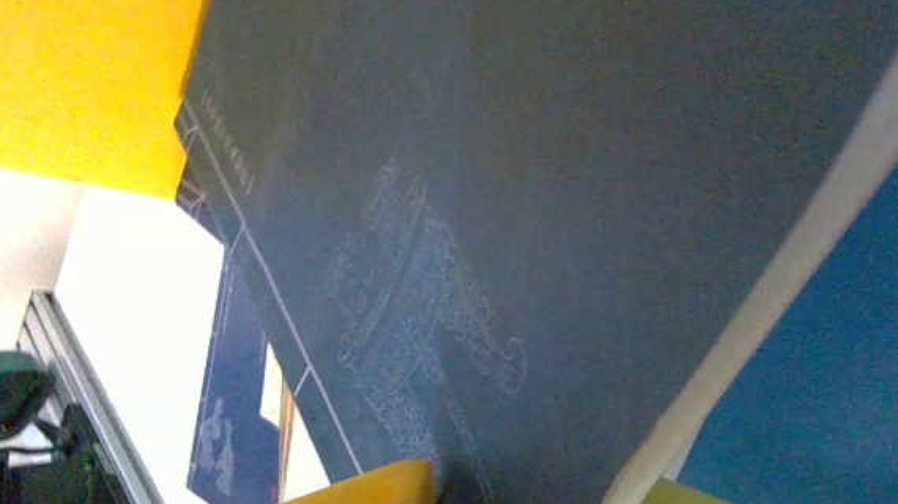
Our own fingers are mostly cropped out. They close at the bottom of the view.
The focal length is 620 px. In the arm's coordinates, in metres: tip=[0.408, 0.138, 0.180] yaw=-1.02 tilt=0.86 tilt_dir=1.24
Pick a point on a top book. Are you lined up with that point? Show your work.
Top book: at (597, 128)
Going straight down, the gripper lands at: (509, 490)
Gap right in the image ~ 0.022 m
Gap up in the image ~ 0.049 m
Image right, in the arm's axes = (cos(yaw), sin(yaw)) = (cos(-1.02), sin(-1.02)) = (0.523, -0.852)
Image up, in the arm's axes = (-sin(yaw), cos(yaw)) = (0.852, 0.523)
Move = gap right * image right + gap up * image up = 0.022 * (0.523, -0.852) + 0.049 * (0.852, 0.523) = (0.053, 0.007) m
Goal = tip + move = (0.408, 0.138) + (0.053, 0.007) = (0.461, 0.145) m
Length of the move = sqrt(0.053**2 + 0.007**2) = 0.053 m
Lined up (within 0.02 m)? 0.053 >= 0.02, so no
